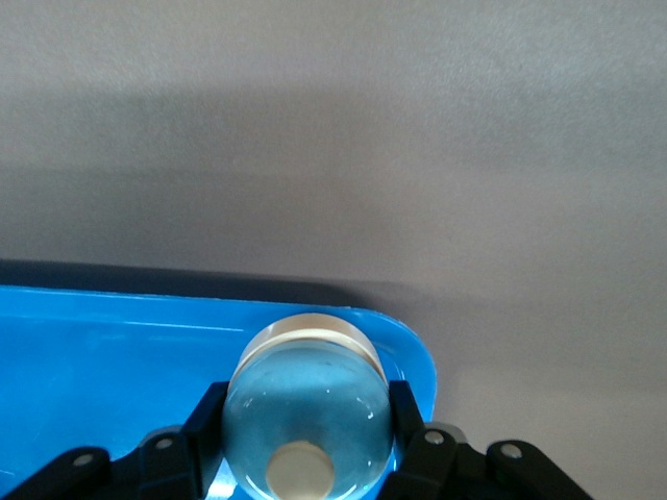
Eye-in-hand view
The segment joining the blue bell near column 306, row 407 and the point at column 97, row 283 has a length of 133 millimeters.
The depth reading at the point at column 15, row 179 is 178 millimeters.
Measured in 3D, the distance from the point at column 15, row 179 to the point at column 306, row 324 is 149 millimeters.
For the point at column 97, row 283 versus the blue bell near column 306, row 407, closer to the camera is the blue bell near column 306, row 407.
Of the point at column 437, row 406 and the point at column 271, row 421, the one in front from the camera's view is the point at column 271, row 421.
